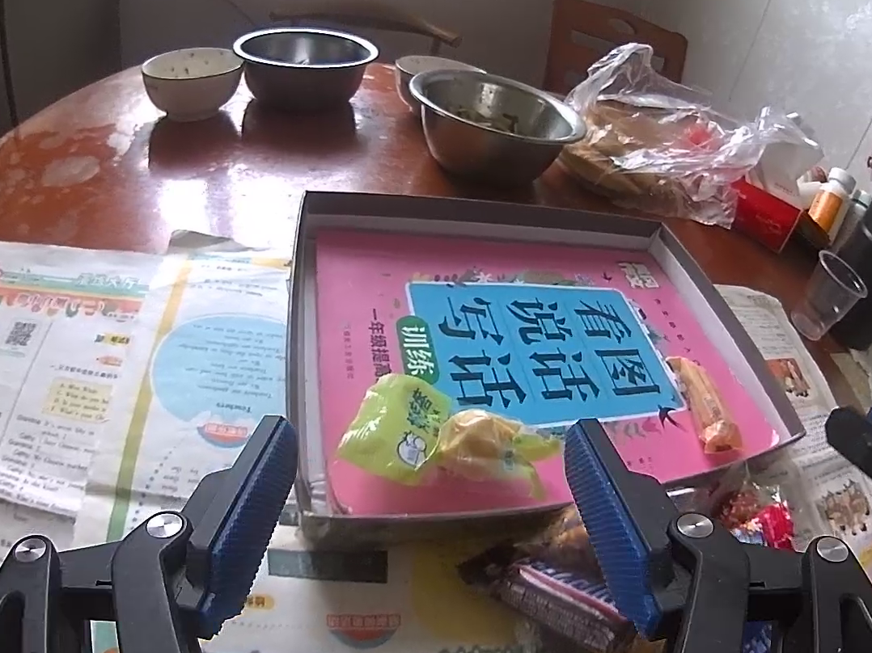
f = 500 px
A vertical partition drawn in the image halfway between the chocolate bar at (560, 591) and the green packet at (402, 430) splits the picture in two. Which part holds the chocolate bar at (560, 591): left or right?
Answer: right
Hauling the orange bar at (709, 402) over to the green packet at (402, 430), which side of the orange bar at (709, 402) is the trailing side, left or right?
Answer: right
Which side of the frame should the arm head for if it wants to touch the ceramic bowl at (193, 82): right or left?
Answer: left
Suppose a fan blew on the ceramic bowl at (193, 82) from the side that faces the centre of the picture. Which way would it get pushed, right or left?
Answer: left
